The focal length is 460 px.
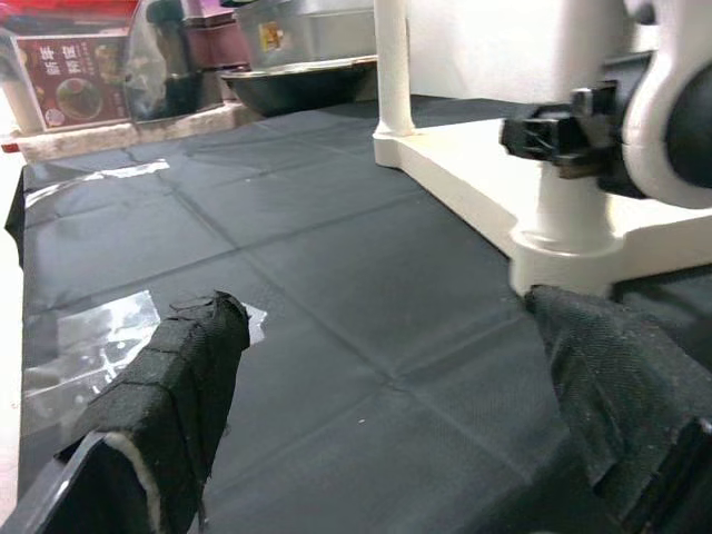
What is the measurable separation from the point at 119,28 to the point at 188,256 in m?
0.94

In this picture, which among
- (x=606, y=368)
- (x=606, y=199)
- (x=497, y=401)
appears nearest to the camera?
(x=606, y=368)

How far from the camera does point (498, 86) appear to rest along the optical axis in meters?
0.89

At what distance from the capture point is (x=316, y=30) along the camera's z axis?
0.89m

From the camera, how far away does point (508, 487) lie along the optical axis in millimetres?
160

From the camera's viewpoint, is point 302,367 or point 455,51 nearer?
point 302,367

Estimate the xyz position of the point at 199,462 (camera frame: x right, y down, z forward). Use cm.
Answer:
(-2.7, 3.4, 7.7)

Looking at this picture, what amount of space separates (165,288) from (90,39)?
961mm

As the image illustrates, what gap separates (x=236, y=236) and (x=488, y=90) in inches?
28.92

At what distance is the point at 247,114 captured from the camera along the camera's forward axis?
1154 millimetres

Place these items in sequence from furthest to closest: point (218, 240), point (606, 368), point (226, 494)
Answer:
point (218, 240), point (226, 494), point (606, 368)

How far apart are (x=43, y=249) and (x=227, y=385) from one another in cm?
38.2

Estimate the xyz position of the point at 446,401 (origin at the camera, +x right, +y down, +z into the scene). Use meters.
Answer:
(0.040, 0.059, 0.196)

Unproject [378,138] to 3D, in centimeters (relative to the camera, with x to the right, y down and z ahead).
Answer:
(2.6, -14.9, 52.1)

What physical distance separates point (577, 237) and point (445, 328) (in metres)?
0.08

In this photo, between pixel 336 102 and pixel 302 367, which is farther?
pixel 336 102

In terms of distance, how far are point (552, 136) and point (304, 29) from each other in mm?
832

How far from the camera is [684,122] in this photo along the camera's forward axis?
0.15 m

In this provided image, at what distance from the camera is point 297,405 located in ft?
0.66

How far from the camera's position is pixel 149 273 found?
326mm

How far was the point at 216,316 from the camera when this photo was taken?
0.282 ft

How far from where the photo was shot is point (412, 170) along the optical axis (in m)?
0.48

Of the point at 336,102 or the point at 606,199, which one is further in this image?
the point at 336,102
